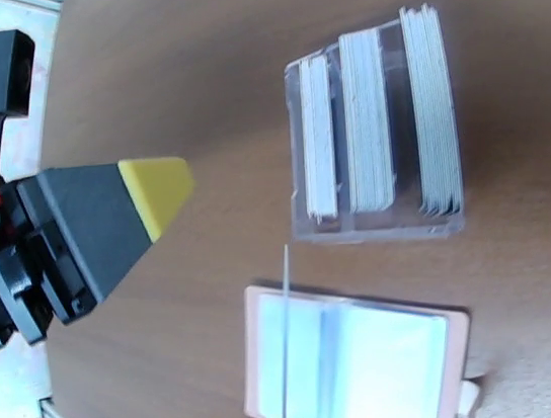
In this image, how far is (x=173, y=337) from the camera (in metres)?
0.376

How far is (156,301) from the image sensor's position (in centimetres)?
39.3

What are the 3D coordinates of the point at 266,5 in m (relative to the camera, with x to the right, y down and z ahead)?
(-0.009, -0.166, 0.320)

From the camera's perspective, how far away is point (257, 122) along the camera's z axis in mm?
320

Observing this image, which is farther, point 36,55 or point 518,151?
point 36,55

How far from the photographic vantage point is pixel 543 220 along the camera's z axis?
0.642 ft

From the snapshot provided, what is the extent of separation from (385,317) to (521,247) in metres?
0.093

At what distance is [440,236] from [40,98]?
0.681 metres

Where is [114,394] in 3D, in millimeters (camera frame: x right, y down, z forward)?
(-196, 220, 449)

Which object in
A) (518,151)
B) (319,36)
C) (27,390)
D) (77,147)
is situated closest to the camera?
(518,151)

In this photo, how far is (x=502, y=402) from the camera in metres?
0.202

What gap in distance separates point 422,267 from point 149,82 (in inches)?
12.74

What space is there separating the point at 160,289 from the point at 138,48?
0.861 feet

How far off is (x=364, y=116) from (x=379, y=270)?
0.107m

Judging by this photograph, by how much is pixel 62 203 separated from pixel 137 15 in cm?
37.1

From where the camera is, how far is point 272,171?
0.311 metres

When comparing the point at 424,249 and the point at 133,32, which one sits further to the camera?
the point at 133,32

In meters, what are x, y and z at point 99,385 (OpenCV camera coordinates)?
(-0.226, 0.220, 0.472)

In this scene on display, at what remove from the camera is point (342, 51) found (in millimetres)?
197

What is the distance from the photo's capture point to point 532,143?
20.0cm

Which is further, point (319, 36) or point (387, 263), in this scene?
point (319, 36)

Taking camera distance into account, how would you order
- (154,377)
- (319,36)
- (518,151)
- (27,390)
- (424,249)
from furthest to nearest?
(27,390), (154,377), (319,36), (424,249), (518,151)

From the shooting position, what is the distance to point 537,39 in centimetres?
19.5
